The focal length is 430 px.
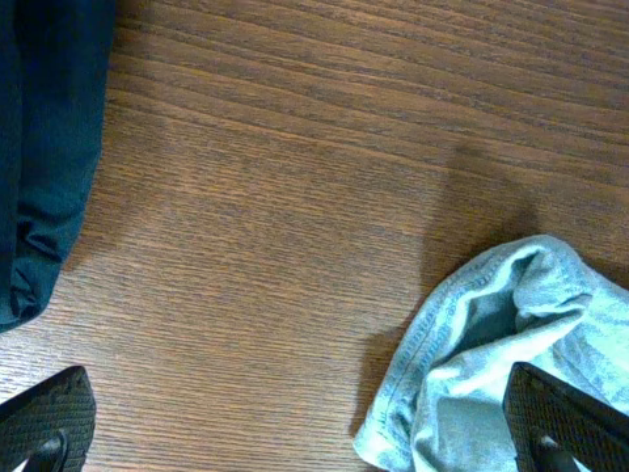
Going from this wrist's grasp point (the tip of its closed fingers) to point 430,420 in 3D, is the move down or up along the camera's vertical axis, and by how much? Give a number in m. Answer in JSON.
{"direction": "down", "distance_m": 0.035}

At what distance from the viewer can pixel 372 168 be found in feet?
0.509

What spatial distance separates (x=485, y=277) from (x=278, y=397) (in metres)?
0.093

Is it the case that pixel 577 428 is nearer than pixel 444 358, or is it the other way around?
pixel 577 428

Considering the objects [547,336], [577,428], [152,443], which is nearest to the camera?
[577,428]

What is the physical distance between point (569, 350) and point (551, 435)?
0.321ft

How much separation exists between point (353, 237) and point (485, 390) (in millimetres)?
78

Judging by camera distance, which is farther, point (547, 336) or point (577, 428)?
point (547, 336)

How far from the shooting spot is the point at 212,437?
0.173 m

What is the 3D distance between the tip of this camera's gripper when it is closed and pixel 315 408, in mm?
86

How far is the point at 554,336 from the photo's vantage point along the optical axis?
0.148 meters

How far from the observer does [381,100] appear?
15.0 centimetres

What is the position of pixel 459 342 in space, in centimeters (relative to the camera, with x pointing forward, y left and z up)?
(16.3, -5.5, -4.1)

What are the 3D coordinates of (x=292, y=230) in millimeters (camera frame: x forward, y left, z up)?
(158, 8, 2)

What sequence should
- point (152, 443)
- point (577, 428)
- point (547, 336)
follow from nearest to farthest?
point (577, 428) → point (547, 336) → point (152, 443)

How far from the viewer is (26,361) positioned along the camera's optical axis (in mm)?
161

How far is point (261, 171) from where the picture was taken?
15.2 cm

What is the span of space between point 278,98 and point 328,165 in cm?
2.9

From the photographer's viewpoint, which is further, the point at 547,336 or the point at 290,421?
the point at 290,421

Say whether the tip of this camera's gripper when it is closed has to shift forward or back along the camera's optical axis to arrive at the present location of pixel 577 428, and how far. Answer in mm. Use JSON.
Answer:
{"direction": "back", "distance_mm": 23}

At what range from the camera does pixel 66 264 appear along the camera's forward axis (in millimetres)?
154

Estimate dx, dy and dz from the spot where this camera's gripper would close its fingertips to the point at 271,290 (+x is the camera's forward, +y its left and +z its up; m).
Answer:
(0.067, 0.013, 0.013)

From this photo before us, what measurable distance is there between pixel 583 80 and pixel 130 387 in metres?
0.206

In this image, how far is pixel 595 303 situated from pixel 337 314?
93mm

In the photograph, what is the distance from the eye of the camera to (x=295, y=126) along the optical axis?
0.493 feet

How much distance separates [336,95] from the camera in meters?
0.149

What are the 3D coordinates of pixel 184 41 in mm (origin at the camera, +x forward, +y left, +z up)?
(142, 44, 66)
